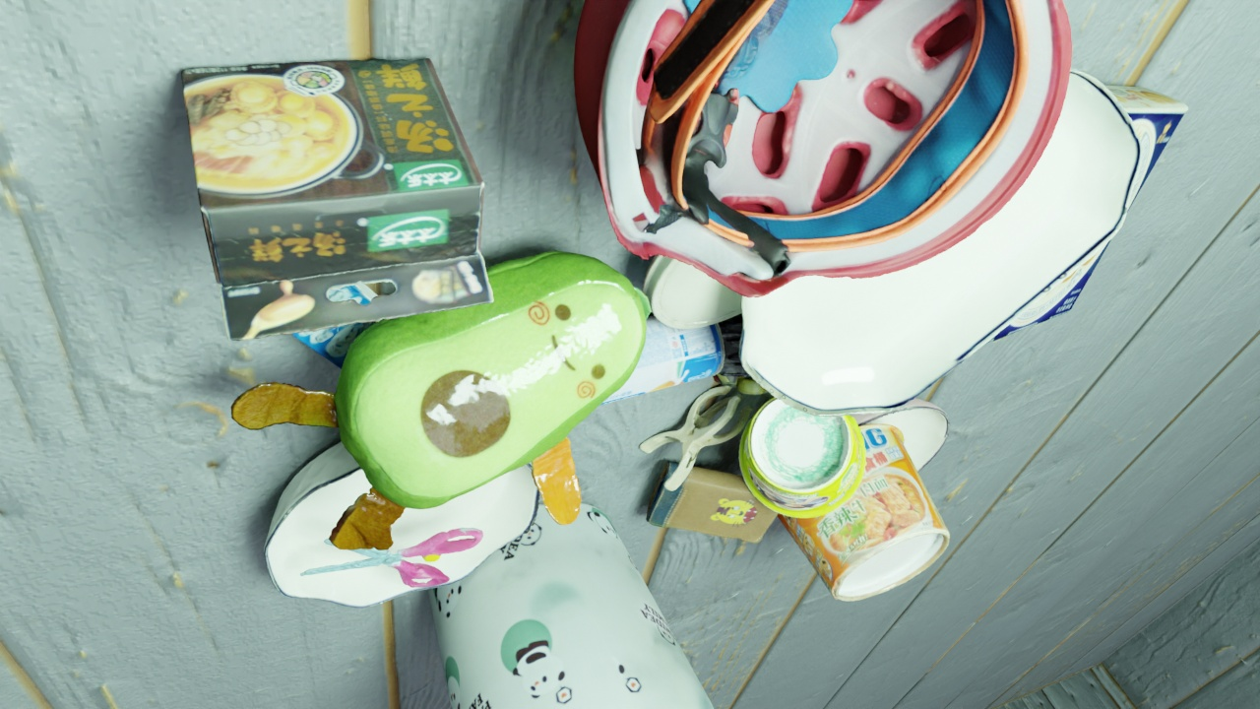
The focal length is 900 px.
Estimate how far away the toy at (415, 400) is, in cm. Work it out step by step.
Edge pixels: (245, 427), (594, 258)
Real size across the line of sight ≈ 22.9 cm
Apparent size = √((594 − 245)² + (427 − 258)²) = 388 px
Distance from the camera = focal length × real size / apparent size = 900 × 22.9 / 388 = 53.1 cm
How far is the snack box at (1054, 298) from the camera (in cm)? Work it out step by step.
Edge pixels: (1150, 90), (1047, 320)
Real size across the line of sight ≈ 18.4 cm
Apparent size = √((1150 − 1047)² + (320 − 90)²) = 252 px
Distance from the camera = focal length × real size / apparent size = 900 × 18.4 / 252 = 65.7 cm
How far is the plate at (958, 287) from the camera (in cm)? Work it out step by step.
Edge pixels: (768, 391), (1151, 127)
Real size across the line of sight ≈ 29.3 cm
Apparent size = √((1151 − 768)² + (391 − 127)²) = 465 px
Distance from the camera = focal length × real size / apparent size = 900 × 29.3 / 465 = 56.7 cm
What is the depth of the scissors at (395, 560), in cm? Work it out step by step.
Edge pixels: (301, 575), (483, 536)
Real size across the line of sight ≈ 14.0 cm
Apparent size = √((483 − 301)² + (575 − 536)²) = 186 px
Distance from the camera = focal length × real size / apparent size = 900 × 14.0 / 186 = 67.7 cm
